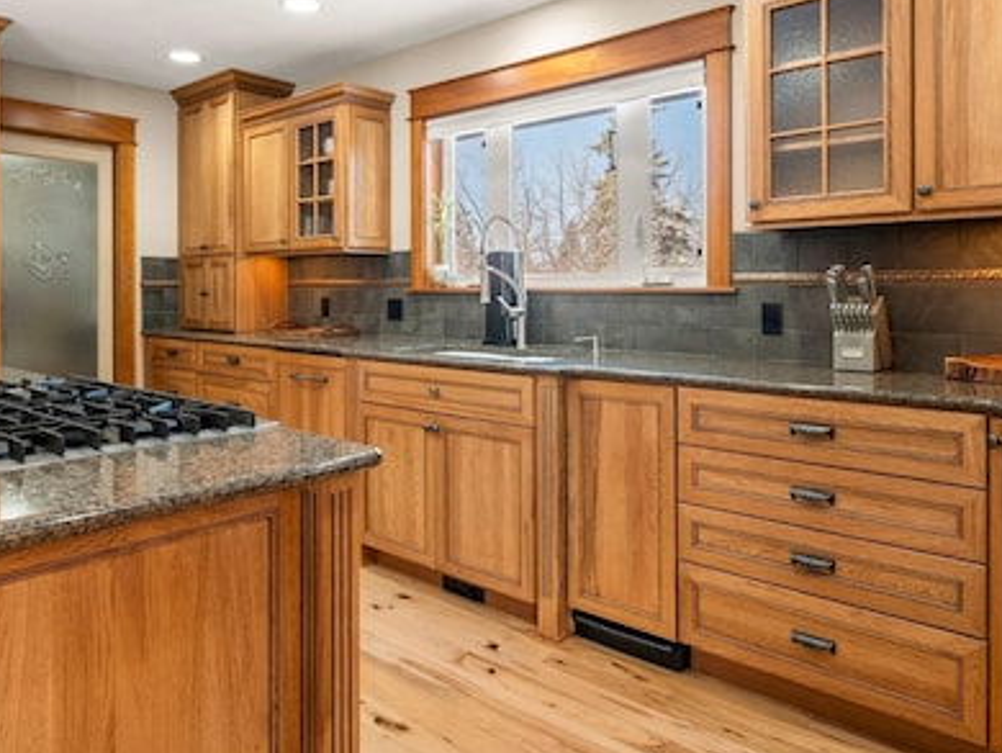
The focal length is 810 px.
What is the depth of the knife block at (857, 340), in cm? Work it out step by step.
Edges: (860, 301), (860, 373)
Physical span ≈ 21.2 cm
Span in the image = 373 - 301 = 72 px
Depth = focal length × physical span / span in the image = 810 × 21.2 / 72 = 238.5 cm
